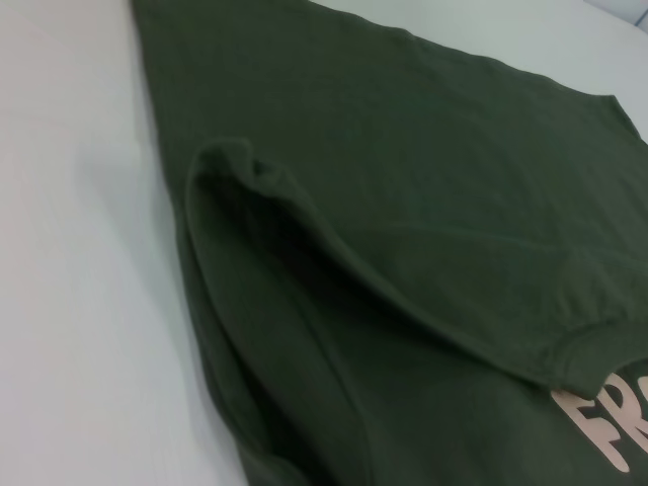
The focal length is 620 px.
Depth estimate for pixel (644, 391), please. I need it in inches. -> It's 13.1 in away.
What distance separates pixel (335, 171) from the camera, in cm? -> Looks like 34.1 cm.
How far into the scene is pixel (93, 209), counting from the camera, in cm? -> Roughly 24.6 cm from the viewpoint.
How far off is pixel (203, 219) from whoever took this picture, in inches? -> I'd estimate 10.3 in.
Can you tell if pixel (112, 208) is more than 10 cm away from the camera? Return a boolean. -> true
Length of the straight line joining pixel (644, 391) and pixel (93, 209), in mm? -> It comes to 293 mm.
